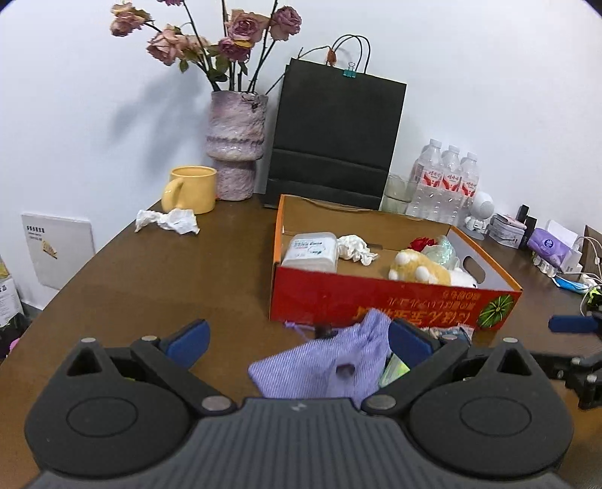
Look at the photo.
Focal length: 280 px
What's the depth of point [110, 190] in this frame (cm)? About 68.9cm.
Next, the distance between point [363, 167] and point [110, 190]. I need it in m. About 0.713m, straight-line.
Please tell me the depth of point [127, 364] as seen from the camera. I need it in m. Maybe 0.077m.
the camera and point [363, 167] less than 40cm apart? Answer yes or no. No
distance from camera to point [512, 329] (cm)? 33.0cm from the camera.
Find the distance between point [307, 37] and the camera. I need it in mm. Around 531mm.
